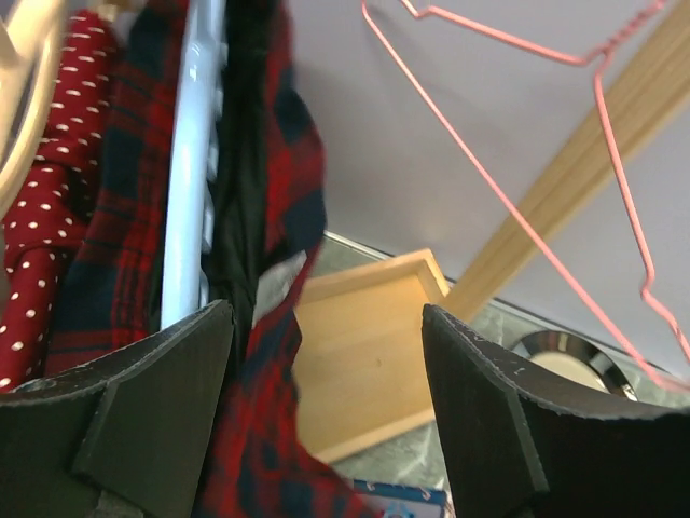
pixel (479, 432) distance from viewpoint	3.5 inches
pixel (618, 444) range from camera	1.8 inches
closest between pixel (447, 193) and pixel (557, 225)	pixel (557, 225)
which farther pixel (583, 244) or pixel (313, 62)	pixel (583, 244)
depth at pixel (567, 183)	14.3 inches
